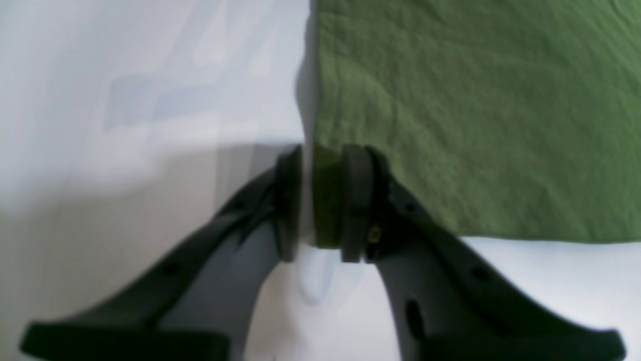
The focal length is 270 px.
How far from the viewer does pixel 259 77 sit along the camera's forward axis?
0.133 m

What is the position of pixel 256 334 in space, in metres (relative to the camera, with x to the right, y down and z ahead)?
(-0.027, 0.060, 0.107)

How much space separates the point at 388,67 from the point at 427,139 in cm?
4.5

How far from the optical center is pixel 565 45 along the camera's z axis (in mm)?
160

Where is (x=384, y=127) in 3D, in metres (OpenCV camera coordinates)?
(0.029, -0.028, 0.136)

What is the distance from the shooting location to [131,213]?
0.368 feet

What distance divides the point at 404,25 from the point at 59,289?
0.202 meters

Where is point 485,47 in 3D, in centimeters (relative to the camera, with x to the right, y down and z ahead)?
(9.2, -7.8, 15.6)

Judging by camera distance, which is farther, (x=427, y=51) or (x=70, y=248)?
(x=427, y=51)

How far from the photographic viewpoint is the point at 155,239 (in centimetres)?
11.1

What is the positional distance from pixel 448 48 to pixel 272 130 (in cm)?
11.1

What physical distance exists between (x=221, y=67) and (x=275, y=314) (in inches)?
4.53

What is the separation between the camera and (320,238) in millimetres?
115

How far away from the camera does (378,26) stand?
0.150 metres

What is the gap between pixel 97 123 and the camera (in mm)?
119

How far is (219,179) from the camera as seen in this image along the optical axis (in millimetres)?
119

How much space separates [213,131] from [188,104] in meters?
0.018

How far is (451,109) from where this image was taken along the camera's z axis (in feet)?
0.475

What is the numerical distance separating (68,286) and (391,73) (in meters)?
0.173
